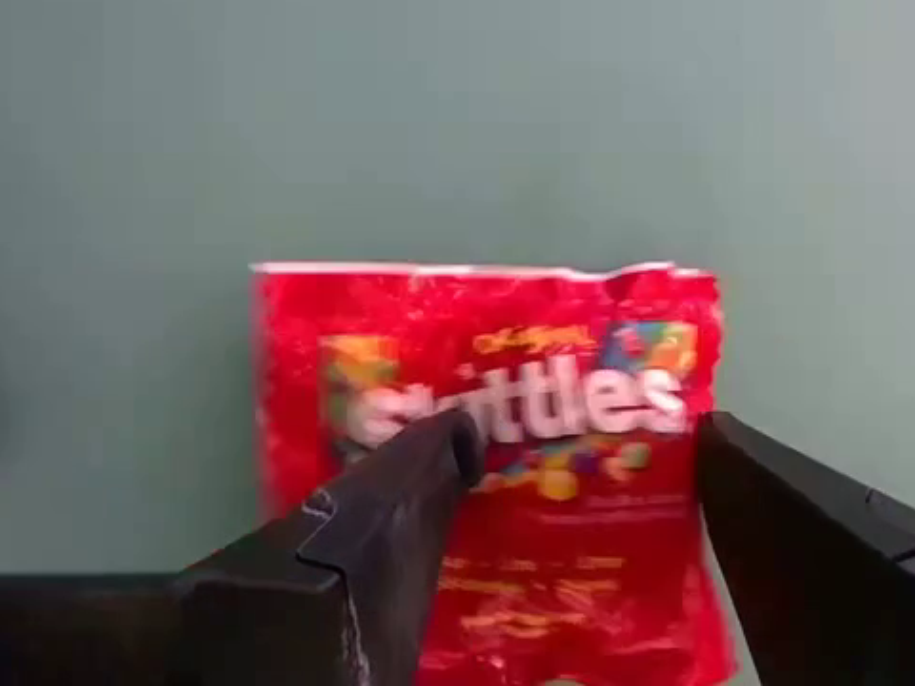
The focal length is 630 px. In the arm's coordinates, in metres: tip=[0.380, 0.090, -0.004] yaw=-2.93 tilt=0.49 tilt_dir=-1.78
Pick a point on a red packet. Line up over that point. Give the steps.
Red packet: pixel (490, 412)
Going straight down, the gripper lands at: (589, 452)
Offset right in the image ≈ -0.020 m
Offset up in the image ≈ 0.007 m
Image right, in the arm's axes = (cos(yaw), sin(yaw)) = (cos(-2.93), sin(-2.93)) = (-0.978, -0.210)
Image up, in the arm's axes = (-sin(yaw), cos(yaw)) = (0.210, -0.978)
Move = offset right × image right + offset up × image up = -0.020 × (-0.978, -0.210) + 0.007 × (0.210, -0.978) = (0.021, -0.003) m
Target = tip + move = (0.380, 0.090) + (0.021, -0.003) = (0.401, 0.087) m
Distance to move = √(0.021² + (-0.003)²) = 0.021 m
Lined up before moving (within 0.02 m)? 0.021 ≥ 0.02, so no
